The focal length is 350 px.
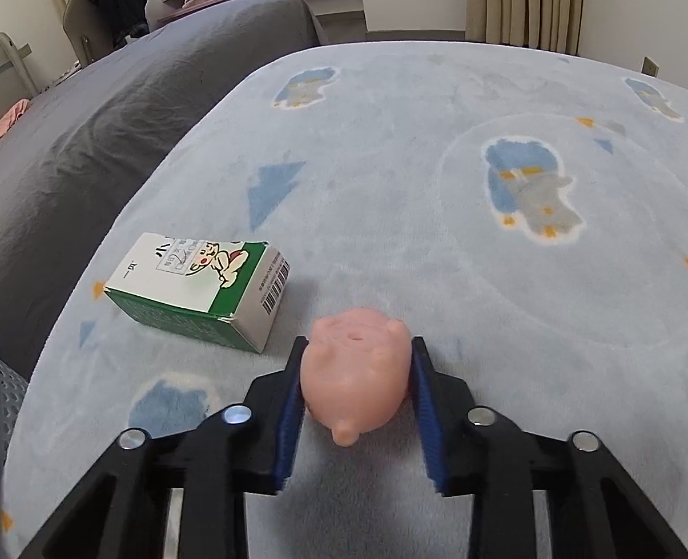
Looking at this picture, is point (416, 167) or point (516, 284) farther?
point (416, 167)

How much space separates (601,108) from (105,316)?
38.1 cm

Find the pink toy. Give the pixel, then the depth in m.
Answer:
(357, 379), 0.091 m

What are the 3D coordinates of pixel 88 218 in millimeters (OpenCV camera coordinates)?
(-351, -80, 383)

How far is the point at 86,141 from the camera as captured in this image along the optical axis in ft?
1.202

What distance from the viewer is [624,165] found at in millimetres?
162

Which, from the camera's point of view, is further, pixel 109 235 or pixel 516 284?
pixel 109 235

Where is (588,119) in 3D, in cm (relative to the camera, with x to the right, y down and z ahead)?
(18.2, -11.9, 19.5)

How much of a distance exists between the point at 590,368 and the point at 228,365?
0.477 feet

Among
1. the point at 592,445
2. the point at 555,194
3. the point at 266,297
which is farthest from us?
the point at 555,194

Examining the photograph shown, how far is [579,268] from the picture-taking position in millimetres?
132

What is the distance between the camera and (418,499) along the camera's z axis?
0.318 ft

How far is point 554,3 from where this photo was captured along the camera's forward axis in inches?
37.09

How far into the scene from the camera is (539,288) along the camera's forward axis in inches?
5.18

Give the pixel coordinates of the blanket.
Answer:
(471,222)

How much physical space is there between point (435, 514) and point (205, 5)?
2.266 metres

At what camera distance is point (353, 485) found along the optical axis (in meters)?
0.104

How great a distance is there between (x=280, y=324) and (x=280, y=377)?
5.0 cm

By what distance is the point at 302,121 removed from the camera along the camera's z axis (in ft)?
0.789
